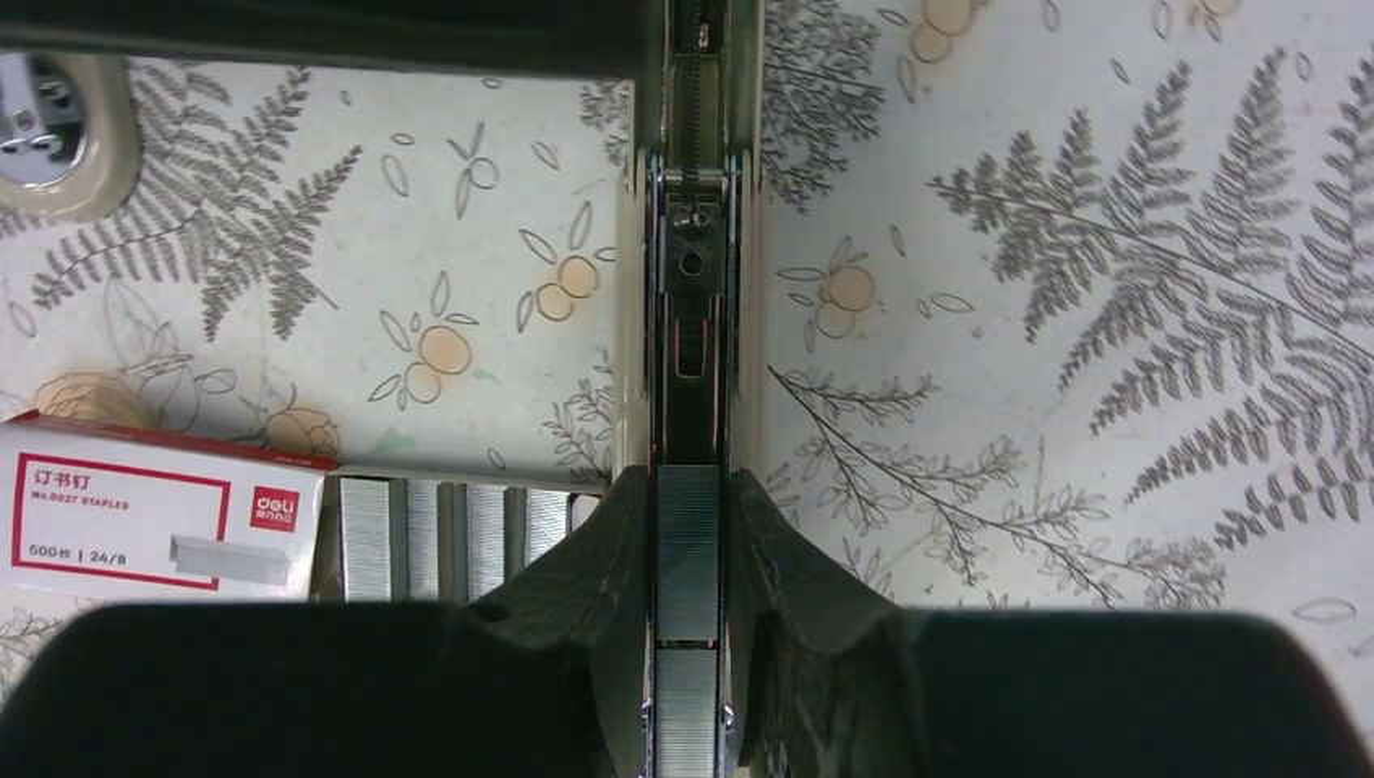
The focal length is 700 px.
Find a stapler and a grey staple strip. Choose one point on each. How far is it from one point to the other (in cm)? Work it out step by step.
Stapler: pixel (684, 652), depth ≈ 13.2 cm
Grey staple strip: pixel (689, 482), depth ≈ 12.9 cm
Offset across the image ≈ 3.2 cm
Depth offset = 13.2 − 12.9 = 0.3 cm
Straight-line distance = √(offset across the image² + depth offset²) = √(3.2² + 0.3²) = 3.2 cm
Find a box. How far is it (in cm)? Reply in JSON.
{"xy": [159, 514], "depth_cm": 16.2}
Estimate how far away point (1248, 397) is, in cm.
14.9
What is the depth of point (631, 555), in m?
0.095
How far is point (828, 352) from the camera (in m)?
0.156
